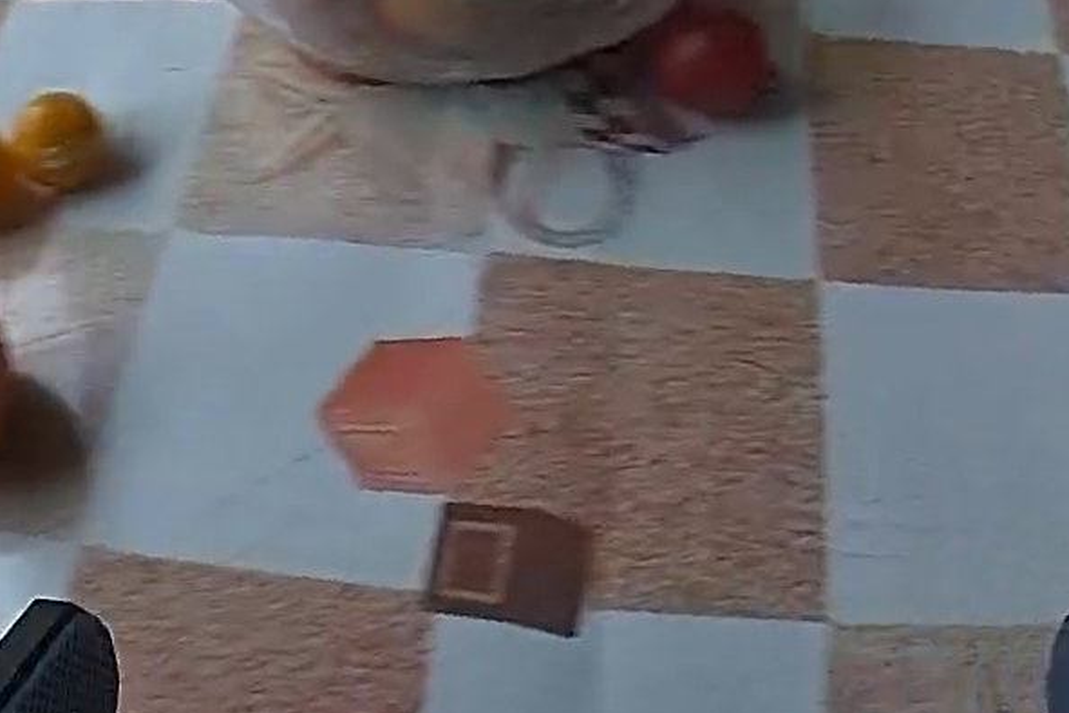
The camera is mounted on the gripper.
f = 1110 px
**Question:** which direction does the small red tomato located at (711, 67) have to move sideways to be centered in the pic?
**Answer:** left

**Question:** is the small red tomato located at (711, 67) less than 6 cm across
**Answer:** yes

